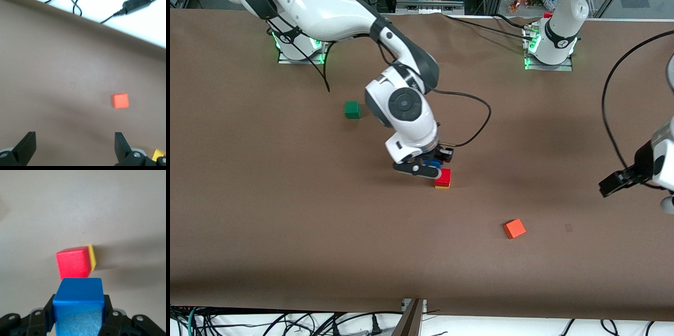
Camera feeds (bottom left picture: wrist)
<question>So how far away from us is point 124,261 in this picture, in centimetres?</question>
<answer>Around 29.8 centimetres</answer>
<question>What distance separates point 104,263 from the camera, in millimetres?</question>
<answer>Around 309 millimetres</answer>
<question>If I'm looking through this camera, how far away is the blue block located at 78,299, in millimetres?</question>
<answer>Around 123 millimetres</answer>
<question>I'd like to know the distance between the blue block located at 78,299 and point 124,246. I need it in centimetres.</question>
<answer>Around 20.3 centimetres</answer>
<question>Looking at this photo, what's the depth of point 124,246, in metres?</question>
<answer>Around 0.291 metres</answer>
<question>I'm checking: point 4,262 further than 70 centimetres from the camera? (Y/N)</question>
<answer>N</answer>
